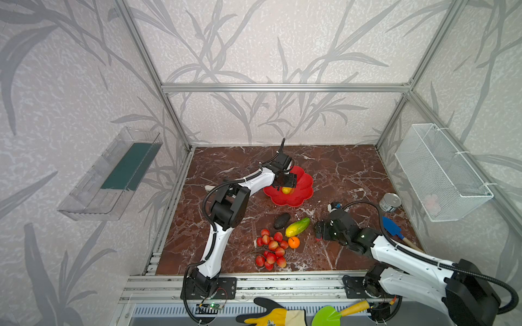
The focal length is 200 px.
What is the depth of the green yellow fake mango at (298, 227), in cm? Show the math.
True size ≈ 13.0 cm
Edges: (285, 235), (310, 219)
Size in pixels = √((310 - 285)² + (235 - 219)²) = 30 px
Depth = focal length × true size / size in pixels = 200 × 13.0 / 30 = 86.7 cm
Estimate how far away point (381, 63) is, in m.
0.90
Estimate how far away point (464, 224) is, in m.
0.72
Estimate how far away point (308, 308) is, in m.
0.72
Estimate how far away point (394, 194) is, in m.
0.95
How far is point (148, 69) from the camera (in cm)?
87.0
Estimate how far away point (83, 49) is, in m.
0.59
